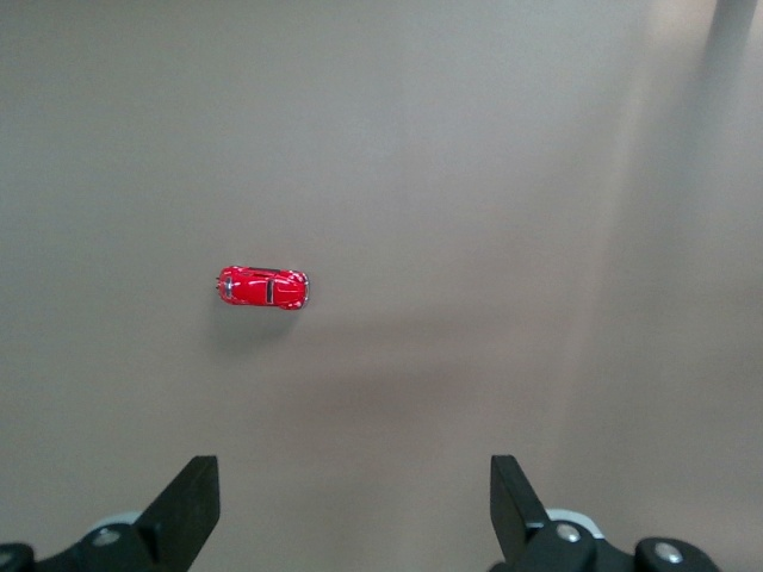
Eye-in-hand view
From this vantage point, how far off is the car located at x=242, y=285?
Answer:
53.5 centimetres.
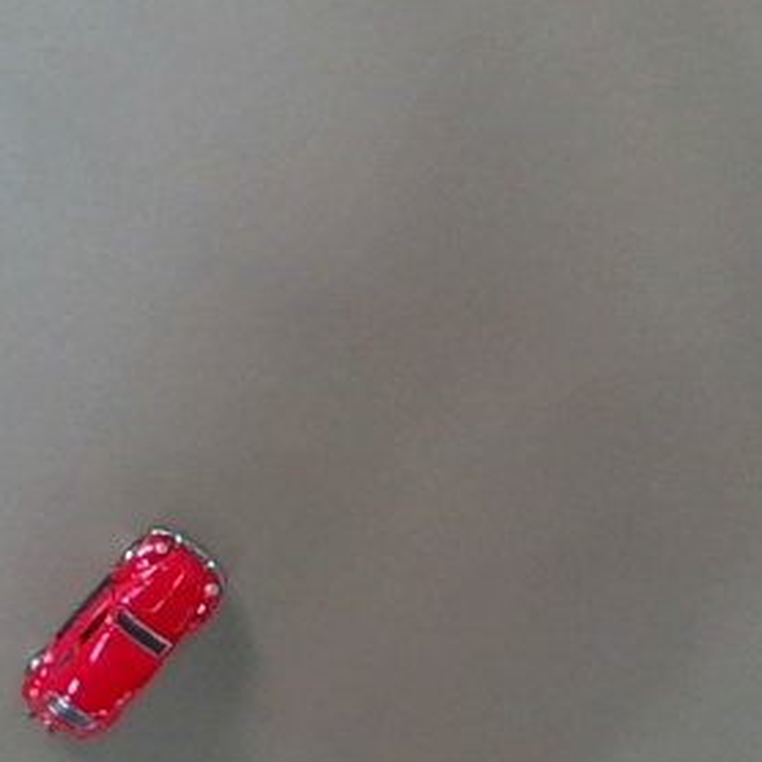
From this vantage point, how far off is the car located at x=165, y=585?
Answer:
47.2 centimetres.
